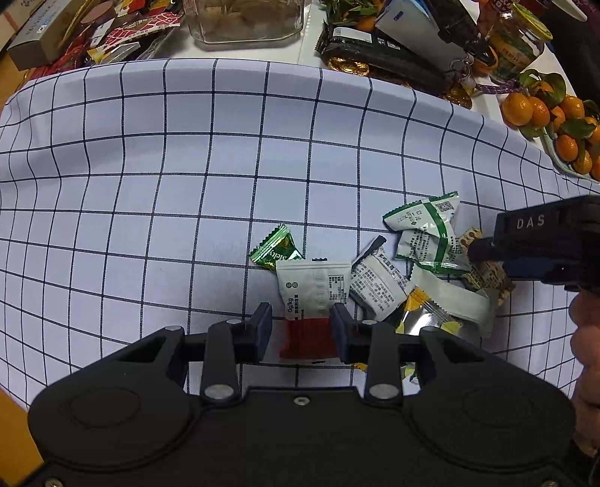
Q: Which would the camera see as farther away: the checked cloth at (x=188, y=169) or the red-and-white packet at (x=313, y=300)? Tell me briefly.
A: My answer is the checked cloth.
Q: How far is the red-and-white packet at (x=313, y=300) located from the checked cloth at (x=188, y=169)? Tell me briefly.
A: Somewhere around 0.144 m.
Q: depth of the small green packet at (x=276, y=249)
Tell me briefly.
A: Roughly 0.192 m from the viewpoint.
Q: Is the spot at (x=416, y=144) farther from the camera than the spot at (x=259, y=451), or is it the other way around? Tell me briefly.
A: The spot at (x=416, y=144) is farther.
